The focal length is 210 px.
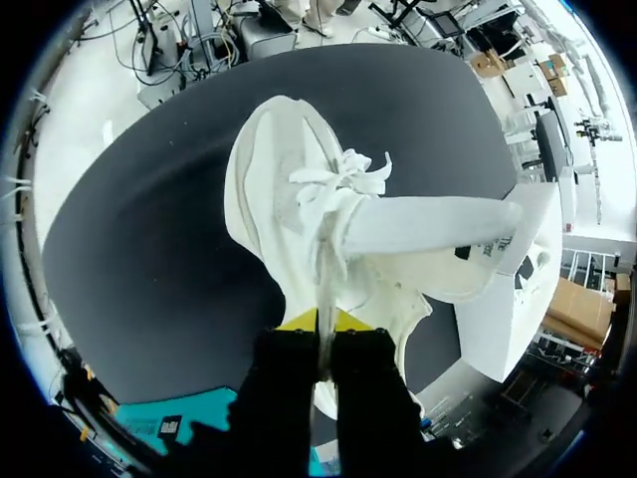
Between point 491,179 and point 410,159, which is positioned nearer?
point 410,159

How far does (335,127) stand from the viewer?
0.814 ft

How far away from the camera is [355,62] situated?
24.9 centimetres

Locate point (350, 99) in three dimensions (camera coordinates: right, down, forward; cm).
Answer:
(3.5, -18.7, 25.1)

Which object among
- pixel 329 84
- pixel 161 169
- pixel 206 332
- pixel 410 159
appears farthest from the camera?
pixel 410 159

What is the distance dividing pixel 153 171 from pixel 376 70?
36.1 cm

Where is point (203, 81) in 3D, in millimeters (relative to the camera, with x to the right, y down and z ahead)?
(-170, -210, 197)

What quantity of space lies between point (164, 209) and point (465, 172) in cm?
47.8

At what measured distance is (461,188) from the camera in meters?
0.314

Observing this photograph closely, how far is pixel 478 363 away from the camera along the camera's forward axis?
296 mm

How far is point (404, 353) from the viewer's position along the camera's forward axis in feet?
1.010

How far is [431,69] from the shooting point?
290mm

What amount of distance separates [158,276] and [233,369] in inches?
6.59

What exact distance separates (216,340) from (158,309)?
0.303 ft

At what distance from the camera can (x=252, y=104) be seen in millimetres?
219

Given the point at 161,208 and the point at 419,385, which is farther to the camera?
the point at 419,385

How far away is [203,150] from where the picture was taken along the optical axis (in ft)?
0.684

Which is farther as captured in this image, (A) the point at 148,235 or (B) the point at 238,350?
(B) the point at 238,350

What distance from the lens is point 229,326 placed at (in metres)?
0.230

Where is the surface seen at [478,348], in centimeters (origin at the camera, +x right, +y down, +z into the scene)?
(30.1, 22.9, 28.3)

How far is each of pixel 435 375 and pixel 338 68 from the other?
2.057 feet

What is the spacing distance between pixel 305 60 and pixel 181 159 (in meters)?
0.221

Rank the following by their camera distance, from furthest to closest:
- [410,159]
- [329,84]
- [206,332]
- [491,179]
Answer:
[491,179] → [410,159] → [329,84] → [206,332]
